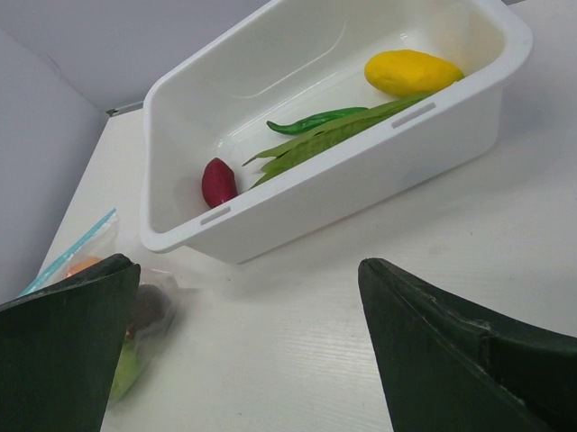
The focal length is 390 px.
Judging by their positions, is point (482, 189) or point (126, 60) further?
point (126, 60)

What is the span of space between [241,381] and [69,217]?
0.591 metres

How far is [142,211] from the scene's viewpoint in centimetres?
45.6

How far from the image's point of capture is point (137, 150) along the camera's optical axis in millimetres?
808

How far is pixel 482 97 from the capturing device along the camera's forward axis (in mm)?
357

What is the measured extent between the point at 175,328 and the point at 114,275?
0.456 m

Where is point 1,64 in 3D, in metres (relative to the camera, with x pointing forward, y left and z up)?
(0.774, 0.618, 0.328)

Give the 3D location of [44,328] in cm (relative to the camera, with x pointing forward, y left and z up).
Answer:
(8.0, 5.3, -2.5)

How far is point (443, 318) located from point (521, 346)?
0.022 meters

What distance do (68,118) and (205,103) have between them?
0.489 m

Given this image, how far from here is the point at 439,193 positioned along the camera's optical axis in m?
0.458

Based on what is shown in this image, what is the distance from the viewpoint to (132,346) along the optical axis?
0.519 m

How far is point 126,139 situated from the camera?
85.5cm

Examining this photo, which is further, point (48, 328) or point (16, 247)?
point (16, 247)

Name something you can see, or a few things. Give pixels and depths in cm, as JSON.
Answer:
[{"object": "bag", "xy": [143, 315], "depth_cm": 53.2}]

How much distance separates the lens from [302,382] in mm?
429

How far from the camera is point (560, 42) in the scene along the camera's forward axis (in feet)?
1.561

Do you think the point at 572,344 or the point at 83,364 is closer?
the point at 572,344
